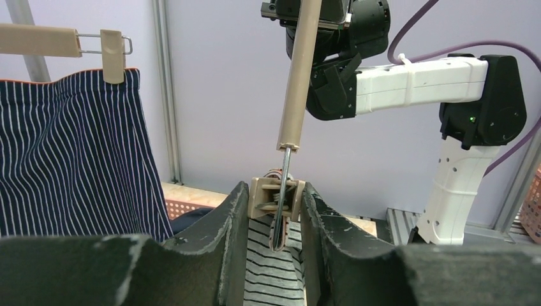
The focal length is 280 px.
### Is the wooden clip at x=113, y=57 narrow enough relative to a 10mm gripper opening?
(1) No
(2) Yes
(1) No

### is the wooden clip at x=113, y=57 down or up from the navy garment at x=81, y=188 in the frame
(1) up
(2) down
(1) up

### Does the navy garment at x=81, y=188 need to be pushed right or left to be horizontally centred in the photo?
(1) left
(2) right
(2) right

